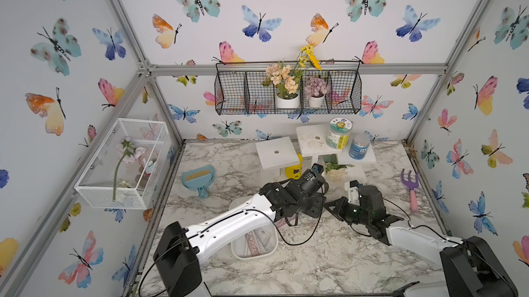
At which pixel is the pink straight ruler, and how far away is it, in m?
(252, 240), 0.904 m
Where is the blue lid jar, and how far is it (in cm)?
(358, 149), 90.4 cm
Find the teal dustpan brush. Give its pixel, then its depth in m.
(198, 179), 1.064 m
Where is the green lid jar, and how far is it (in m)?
(337, 136), 0.841 m
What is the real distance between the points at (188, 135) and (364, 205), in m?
0.947
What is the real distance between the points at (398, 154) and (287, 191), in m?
0.814
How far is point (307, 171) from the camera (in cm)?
58.5
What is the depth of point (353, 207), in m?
0.780
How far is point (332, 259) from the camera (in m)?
0.866
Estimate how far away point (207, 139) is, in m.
1.279
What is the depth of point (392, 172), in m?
1.113
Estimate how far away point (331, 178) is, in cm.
104.1
